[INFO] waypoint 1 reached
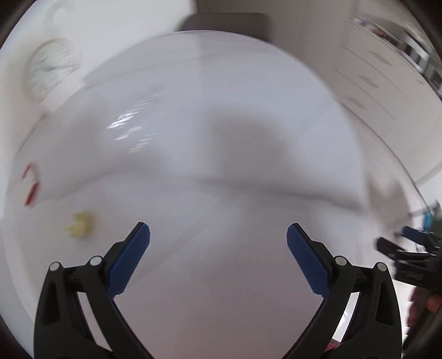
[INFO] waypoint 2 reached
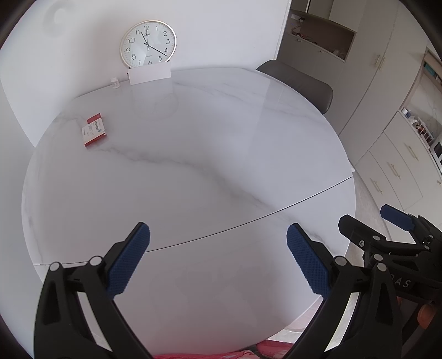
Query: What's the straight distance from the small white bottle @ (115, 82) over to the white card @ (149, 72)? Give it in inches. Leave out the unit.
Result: 6.0
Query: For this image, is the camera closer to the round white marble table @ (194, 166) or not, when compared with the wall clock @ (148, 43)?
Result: yes
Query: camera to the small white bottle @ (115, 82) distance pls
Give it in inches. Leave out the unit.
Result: 20.3
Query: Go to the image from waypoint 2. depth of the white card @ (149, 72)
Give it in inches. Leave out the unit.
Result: 22.2
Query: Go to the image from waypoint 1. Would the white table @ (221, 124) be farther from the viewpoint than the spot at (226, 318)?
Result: yes
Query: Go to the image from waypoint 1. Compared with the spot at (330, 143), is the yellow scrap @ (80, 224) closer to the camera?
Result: yes
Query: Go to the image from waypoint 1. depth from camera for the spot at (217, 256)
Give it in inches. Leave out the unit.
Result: 7.2
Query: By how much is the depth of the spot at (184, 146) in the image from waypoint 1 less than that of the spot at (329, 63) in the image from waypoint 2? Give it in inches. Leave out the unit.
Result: 41.2
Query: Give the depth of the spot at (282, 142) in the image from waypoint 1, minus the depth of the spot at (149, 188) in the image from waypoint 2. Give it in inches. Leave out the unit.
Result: -3.6
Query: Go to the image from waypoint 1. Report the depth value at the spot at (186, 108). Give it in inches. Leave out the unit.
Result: 11.2
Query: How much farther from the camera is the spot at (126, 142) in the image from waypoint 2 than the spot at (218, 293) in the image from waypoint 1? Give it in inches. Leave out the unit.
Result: 9.3
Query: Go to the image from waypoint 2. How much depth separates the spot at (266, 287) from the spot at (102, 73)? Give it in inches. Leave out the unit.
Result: 9.5
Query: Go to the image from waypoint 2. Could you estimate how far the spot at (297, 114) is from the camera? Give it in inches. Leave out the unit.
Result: 22.6
